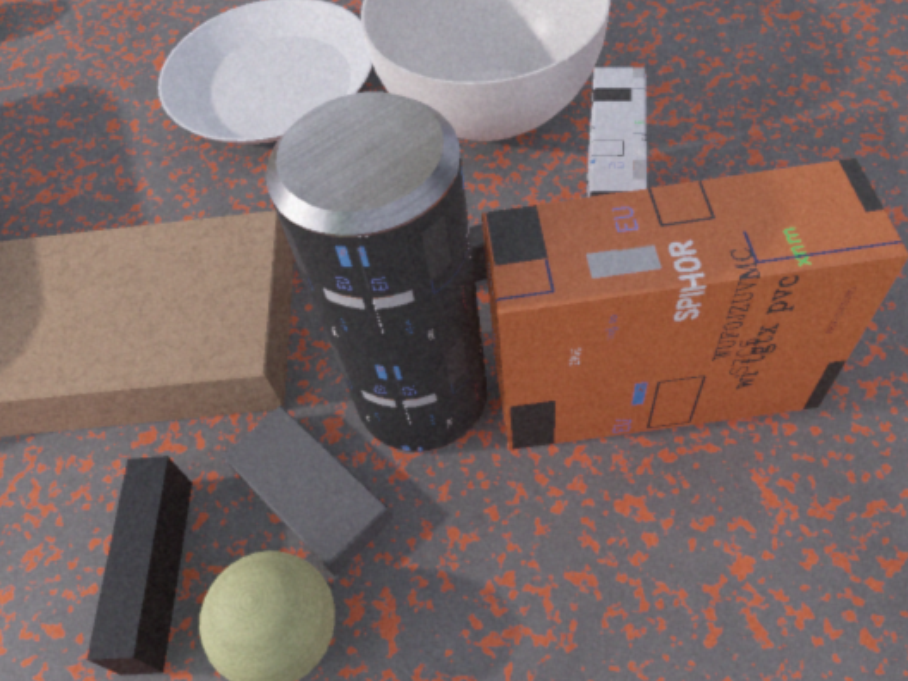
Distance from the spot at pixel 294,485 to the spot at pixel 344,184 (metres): 0.132
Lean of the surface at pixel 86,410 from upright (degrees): 0
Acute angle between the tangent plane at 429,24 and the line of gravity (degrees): 31
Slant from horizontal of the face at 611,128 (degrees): 0
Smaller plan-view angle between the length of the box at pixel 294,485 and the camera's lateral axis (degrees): 44
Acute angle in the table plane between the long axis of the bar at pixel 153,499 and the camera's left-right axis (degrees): 88
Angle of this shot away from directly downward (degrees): 34
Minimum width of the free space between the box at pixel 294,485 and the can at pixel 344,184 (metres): 0.017
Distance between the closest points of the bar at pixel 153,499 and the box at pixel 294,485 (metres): 0.016
